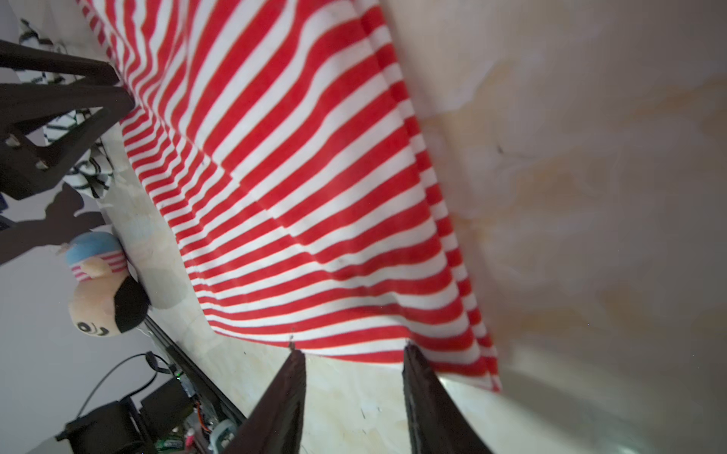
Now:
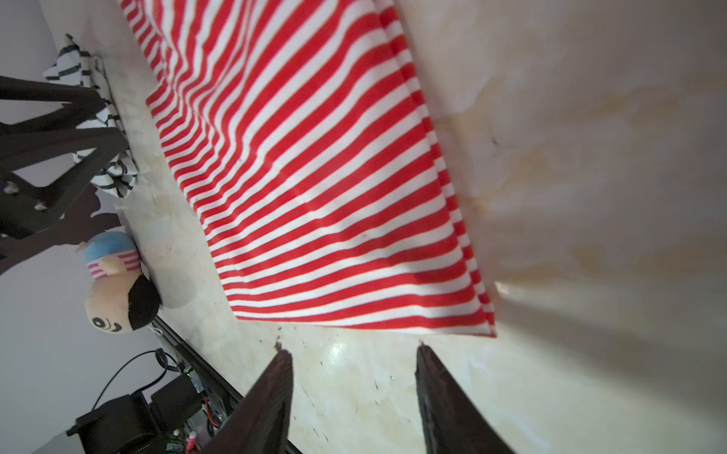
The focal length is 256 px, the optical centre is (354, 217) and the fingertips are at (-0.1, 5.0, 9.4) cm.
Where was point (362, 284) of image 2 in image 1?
[340, 310]
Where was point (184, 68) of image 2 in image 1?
[132, 57]
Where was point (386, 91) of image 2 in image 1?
[355, 85]
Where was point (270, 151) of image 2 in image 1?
[227, 157]
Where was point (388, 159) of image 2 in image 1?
[363, 172]
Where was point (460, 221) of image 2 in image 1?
[455, 248]
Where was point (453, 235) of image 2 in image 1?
[446, 268]
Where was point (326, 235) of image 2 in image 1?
[299, 255]
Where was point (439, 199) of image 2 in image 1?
[428, 222]
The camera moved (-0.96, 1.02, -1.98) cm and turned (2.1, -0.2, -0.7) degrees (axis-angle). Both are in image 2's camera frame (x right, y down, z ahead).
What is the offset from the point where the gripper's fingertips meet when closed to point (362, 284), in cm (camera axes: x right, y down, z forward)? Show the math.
In image 1: (340, 310)
Lens distortion: small
With the camera's turn undone = (340, 310) rotated by (-2.1, 0.2, 0.7) degrees = (339, 321)
Shift in y = 321 - 284 = 37 px
Pixels from centre = 321 - 217 = 104 px
Depth = (focal length * move down - pixels from centre * move ahead) / shift = (256 * 1.02 - 104 * (-1.98)) / 37 = (261.12 - (-205.92)) / 37 = 467.04 / 37 = 12.6 cm
Right of the camera: about 0.4 cm
Down from the camera: about 3.1 cm
Offset = (right, down, depth) - fingertips = (0.4, 3.1, 12.6) - (-0.1, 5.0, 9.4) = (0.5, -1.9, 3.2) cm
Between the fingers? no
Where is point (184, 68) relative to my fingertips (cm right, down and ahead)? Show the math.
In image 1: (132, 57)
Lens distortion: small
With the camera's turn undone = (132, 57) rotated by (-2.1, 0.2, 0.7) degrees = (140, 68)
Shift in x = 140 - 184 = -44 px
Pixels from centre = 140 - 354 = -214 px
Depth = (focal length * move right - pixels from centre * move ahead) / shift = (256 * (-0.96) - (-214) * (-1.98)) / (-44) = (-245.76 - 423.72) / (-44) = -669.48 / (-44) = 15.2 cm
Right of the camera: about -10.1 cm
Down from the camera: about -8.3 cm
Offset = (right, down, depth) - fingertips = (-10.1, -8.3, 15.2) - (-0.1, 5.0, 9.4) = (-10.0, -13.3, 5.8) cm
Between the fingers? no
